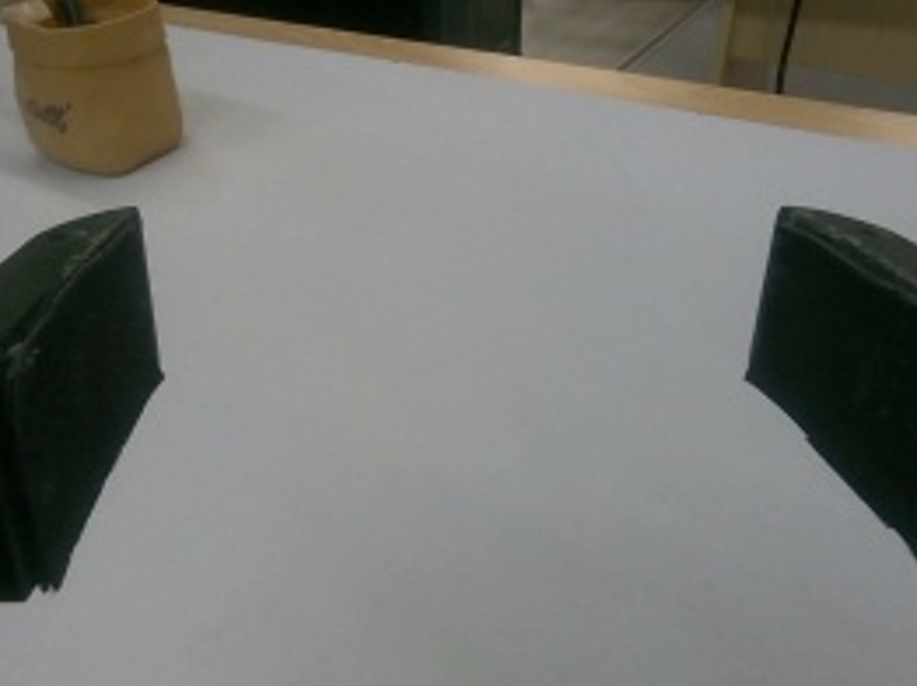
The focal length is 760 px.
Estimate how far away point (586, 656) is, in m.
0.171
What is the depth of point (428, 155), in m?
0.394
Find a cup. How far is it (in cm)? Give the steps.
Pixel: (96, 78)
Edges: (16, 97), (170, 69)
Apparent size = √((170 - 16)² + (97 - 69)²) = 157 px
Real size ≈ 7.9 cm
Depth = focal length · real size / apparent size = 760 · 7.9 / 157 = 38.2 cm
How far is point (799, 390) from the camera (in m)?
0.096
